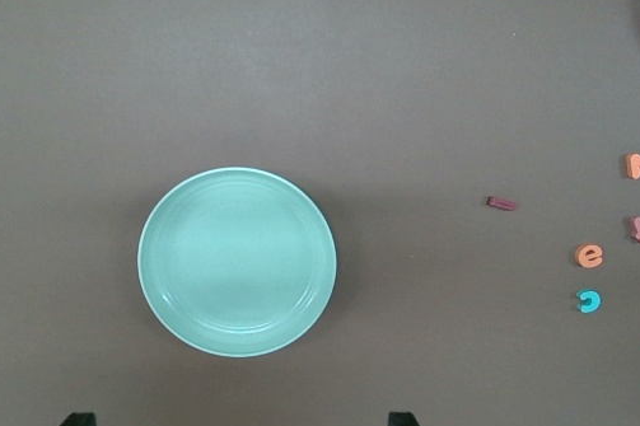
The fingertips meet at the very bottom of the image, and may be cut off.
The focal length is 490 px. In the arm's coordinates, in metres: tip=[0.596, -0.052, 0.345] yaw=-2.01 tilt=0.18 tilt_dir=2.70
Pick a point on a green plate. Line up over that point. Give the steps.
Green plate: at (236, 249)
Where the gripper would land: (264, 209)
Error right in the image ~ -0.029 m
Error up in the image ~ -0.041 m
Image right, in the arm's axes = (cos(yaw), sin(yaw)) = (cos(-2.01), sin(-2.01)) = (-0.425, -0.905)
Image up, in the arm's axes = (-sin(yaw), cos(yaw)) = (0.905, -0.425)
Move = error right * image right + error up * image up = -0.029 * (-0.425, -0.905) + (-0.041) * (0.905, -0.425) = (-0.025, 0.044) m
Goal = tip + move = (0.596, -0.052) + (-0.025, 0.044) = (0.571, -0.008) m
Length of the move = sqrt((-0.025)**2 + 0.044**2) = 0.051 m
Lined up before the move (within 0.02 m)? 0.051 >= 0.02, so no
